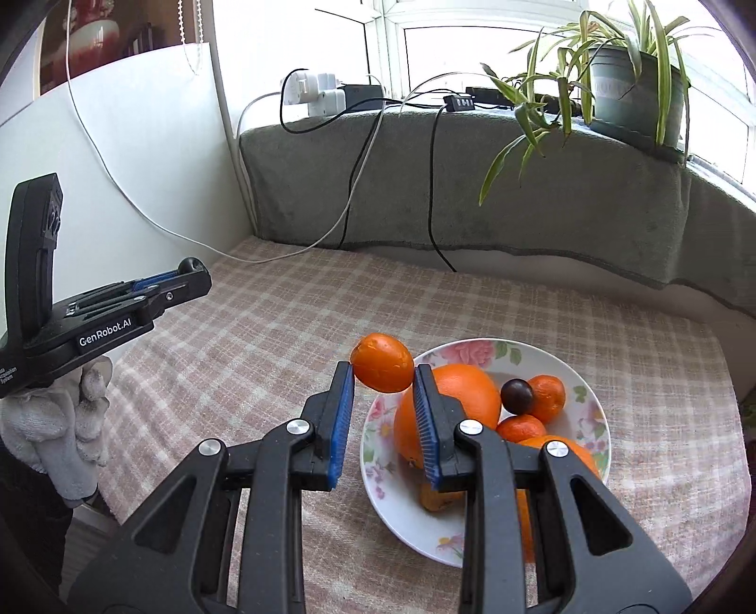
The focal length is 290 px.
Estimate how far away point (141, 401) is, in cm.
23.1
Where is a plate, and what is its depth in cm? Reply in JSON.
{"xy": [575, 411], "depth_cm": 17.3}
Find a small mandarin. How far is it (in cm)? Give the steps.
Pixel: (383, 362)
Endpoints: (368, 387), (399, 341)
Span in pixels = √((399 − 368)² + (387 − 341)²) = 55 px
True span ≈ 2.3 cm
Depth = focal length × true span / span in pixels = 290 × 2.3 / 55 = 12.1 cm
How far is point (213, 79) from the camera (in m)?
0.321
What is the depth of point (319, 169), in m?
0.373
